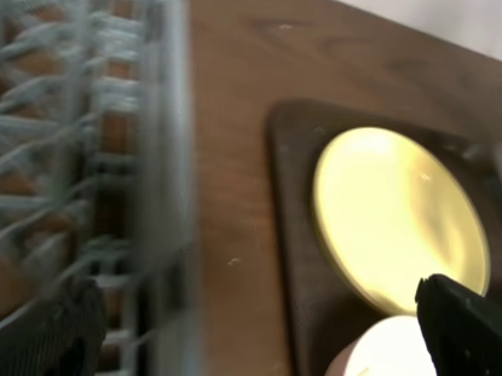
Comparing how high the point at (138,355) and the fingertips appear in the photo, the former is lower.
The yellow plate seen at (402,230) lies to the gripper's right.
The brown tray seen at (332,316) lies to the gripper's right.
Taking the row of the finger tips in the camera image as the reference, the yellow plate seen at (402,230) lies above it.
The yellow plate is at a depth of 36.5 cm.
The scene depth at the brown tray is 29.3 cm.
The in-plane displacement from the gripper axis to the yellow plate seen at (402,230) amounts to 13.4 cm to the right and 14.8 cm down.
